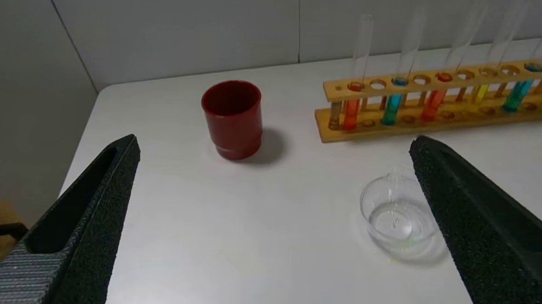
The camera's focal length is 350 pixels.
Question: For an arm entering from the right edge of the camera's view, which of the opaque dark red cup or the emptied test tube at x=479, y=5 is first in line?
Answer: The emptied test tube

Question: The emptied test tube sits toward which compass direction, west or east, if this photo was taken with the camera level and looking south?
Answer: West

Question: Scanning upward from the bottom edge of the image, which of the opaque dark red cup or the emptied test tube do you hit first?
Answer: The opaque dark red cup

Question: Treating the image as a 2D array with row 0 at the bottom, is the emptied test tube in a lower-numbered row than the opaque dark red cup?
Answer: No

